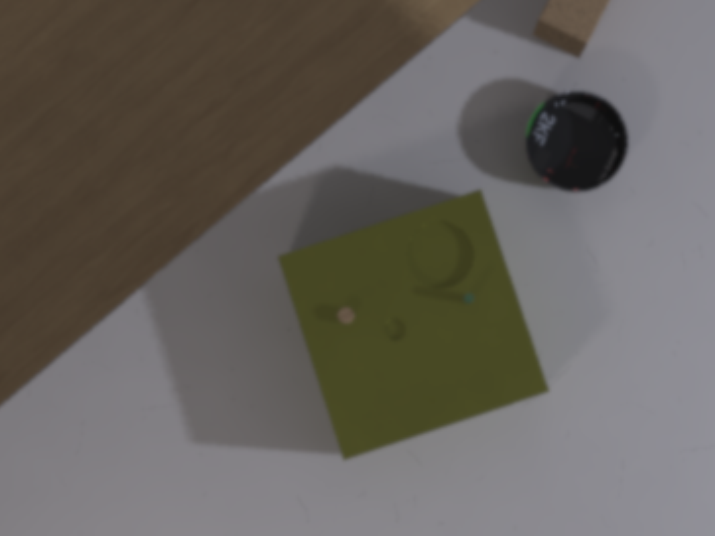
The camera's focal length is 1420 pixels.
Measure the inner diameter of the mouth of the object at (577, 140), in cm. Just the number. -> 7.9
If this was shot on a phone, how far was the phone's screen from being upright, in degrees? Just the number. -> 86
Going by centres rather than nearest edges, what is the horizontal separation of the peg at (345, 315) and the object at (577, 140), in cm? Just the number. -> 23.0
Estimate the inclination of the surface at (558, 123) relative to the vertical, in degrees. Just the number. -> 90
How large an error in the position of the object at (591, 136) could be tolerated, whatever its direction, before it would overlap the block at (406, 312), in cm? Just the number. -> 4.9
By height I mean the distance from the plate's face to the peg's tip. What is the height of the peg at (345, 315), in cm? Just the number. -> 1.0
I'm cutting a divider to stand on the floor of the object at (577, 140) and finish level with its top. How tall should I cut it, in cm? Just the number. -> 2.7
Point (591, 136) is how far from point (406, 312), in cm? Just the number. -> 21.9
